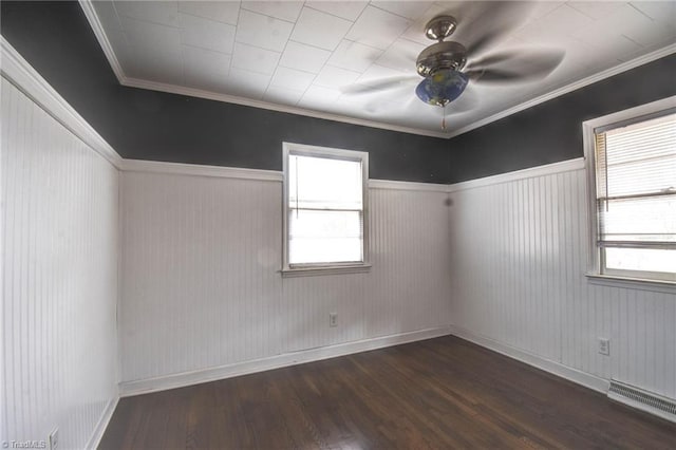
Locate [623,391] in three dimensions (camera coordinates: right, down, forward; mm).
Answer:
(2273, 1324, 2301)

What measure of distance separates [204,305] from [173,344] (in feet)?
1.32

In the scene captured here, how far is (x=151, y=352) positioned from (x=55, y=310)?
1409mm

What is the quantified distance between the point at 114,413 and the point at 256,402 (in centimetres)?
103

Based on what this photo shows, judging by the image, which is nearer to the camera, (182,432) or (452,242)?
(182,432)

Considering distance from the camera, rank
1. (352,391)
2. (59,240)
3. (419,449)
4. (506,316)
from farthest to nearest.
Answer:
(506,316) → (352,391) → (419,449) → (59,240)

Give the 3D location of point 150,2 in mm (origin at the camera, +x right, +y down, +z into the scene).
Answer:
(-1095, -1299, 1689)

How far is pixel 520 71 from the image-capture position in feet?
7.98

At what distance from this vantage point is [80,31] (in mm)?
1654

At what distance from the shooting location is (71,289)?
150 cm

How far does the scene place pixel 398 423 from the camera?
2074 millimetres

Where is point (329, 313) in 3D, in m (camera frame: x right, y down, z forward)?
(-0.10, 0.98, 3.23)

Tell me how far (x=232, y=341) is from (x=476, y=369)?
7.97ft

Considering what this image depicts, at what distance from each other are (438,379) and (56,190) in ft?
10.1

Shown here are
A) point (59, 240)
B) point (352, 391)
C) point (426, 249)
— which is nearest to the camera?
point (59, 240)

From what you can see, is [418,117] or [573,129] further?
[418,117]

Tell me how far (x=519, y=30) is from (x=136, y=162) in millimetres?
3086

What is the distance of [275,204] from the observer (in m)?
3.02

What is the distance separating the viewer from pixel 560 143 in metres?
2.79

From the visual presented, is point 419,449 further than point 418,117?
No

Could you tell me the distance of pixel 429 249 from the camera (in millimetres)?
3865

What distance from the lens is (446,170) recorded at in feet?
13.3

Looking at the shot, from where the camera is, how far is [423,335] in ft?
12.3
